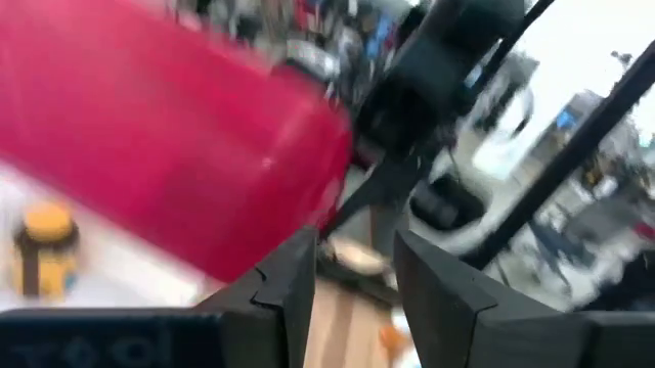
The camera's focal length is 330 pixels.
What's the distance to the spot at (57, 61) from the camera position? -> 0.118 m
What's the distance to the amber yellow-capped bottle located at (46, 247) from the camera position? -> 0.432 m
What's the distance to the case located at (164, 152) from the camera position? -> 0.116 m
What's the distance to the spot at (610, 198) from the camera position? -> 3.291 m
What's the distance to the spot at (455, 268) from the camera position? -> 0.077 m
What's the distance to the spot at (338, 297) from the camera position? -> 0.752 m
